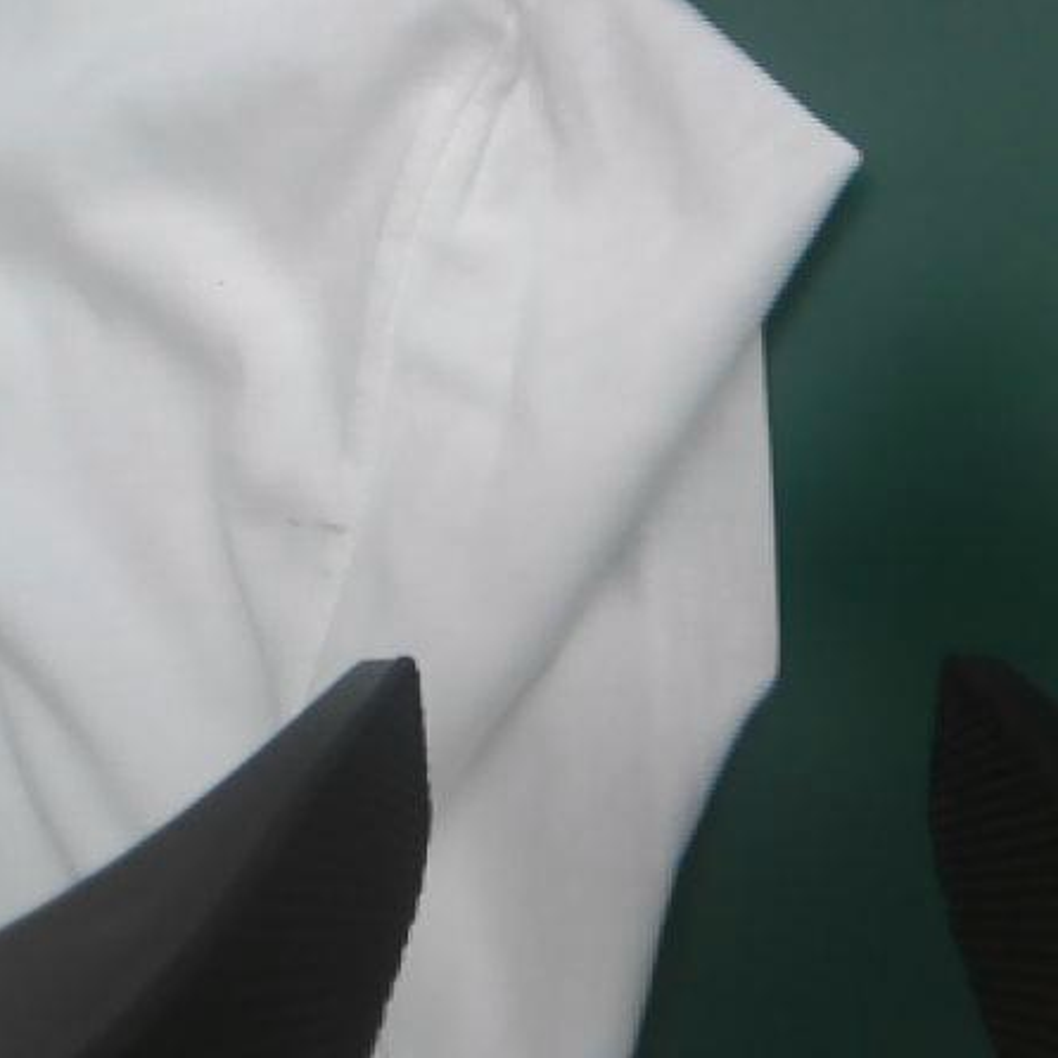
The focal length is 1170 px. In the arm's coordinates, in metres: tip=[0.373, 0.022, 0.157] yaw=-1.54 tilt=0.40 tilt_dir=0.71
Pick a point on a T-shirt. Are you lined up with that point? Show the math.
T-shirt: pixel (352, 252)
Spot straight below the gripper: (785, 596)
Offset right in the image ~ -0.083 m
Offset up in the image ~ 0.059 m
Image right, in the arm's axes = (cos(yaw), sin(yaw)) = (cos(-1.54), sin(-1.54)) = (0.031, -1.000)
Image up, in the arm's axes = (-sin(yaw), cos(yaw)) = (1.000, 0.031)
Move = offset right * image right + offset up * image up = -0.083 * (0.031, -1.000) + 0.059 * (1.000, 0.031) = (0.056, 0.085) m
Target = tip + move = (0.373, 0.022) + (0.056, 0.085) = (0.429, 0.107) m
Length of the move = sqrt(0.056**2 + 0.085**2) = 0.102 m
Lined up (within 0.02 m)? 0.102 >= 0.02, so no
